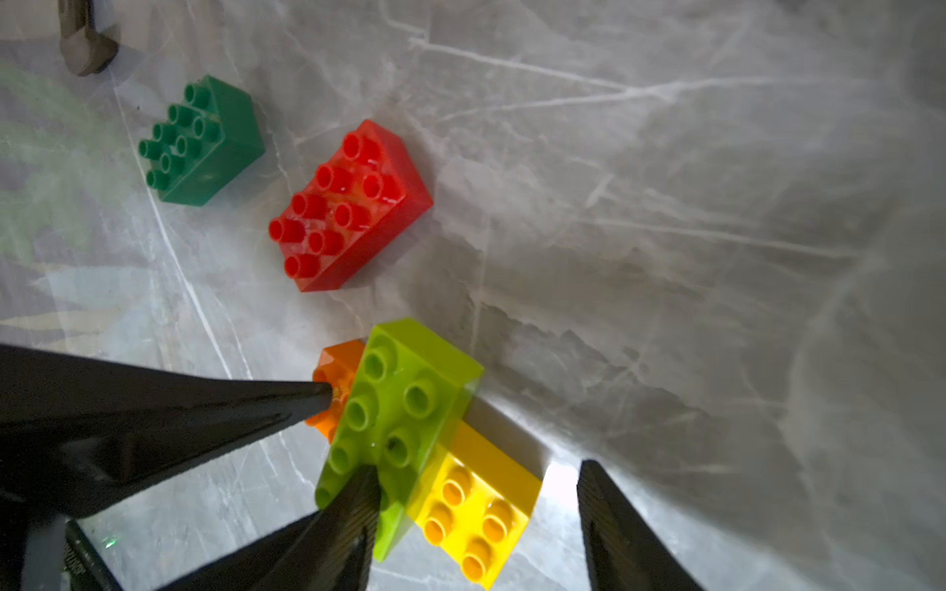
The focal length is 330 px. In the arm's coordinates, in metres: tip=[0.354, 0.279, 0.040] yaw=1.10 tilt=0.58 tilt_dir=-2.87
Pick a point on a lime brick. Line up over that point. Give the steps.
Lime brick: pixel (404, 404)
Where the gripper would land: (507, 435)
Offset right in the image ≈ -0.017 m
Offset up in the image ≈ 0.023 m
Image right, in the arm's axes = (cos(yaw), sin(yaw)) = (cos(1.10), sin(1.10)) = (0.454, 0.891)
Image up, in the arm's axes = (-sin(yaw), cos(yaw)) = (-0.891, 0.454)
Move = offset right × image right + offset up × image up = -0.017 × (0.454, 0.891) + 0.023 × (-0.891, 0.454) = (-0.028, -0.005) m
Goal = tip + move = (0.354, 0.279) + (-0.028, -0.005) = (0.326, 0.274) m
Distance to move = √((-0.028)² + (-0.005)²) = 0.028 m
Lined up before the move (within 0.02 m)? 0.028 ≥ 0.02, so no
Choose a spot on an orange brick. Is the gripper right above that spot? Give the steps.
Orange brick: pixel (341, 360)
Where the gripper would land: (507, 435)
Offset right in the image ≈ -0.063 m
Offset up in the image ≈ 0.024 m
Image right, in the arm's axes = (cos(yaw), sin(yaw)) = (cos(1.10), sin(1.10)) = (0.454, 0.891)
Image up, in the arm's axes = (-sin(yaw), cos(yaw)) = (-0.891, 0.454)
Move = offset right × image right + offset up × image up = -0.063 × (0.454, 0.891) + 0.024 × (-0.891, 0.454) = (-0.050, -0.045) m
Goal = tip + move = (0.354, 0.279) + (-0.050, -0.045) = (0.304, 0.234) m
Distance to move = √((-0.050)² + (-0.045)²) = 0.067 m
Lined up (within 0.02 m)? 0.067 ≥ 0.02, so no
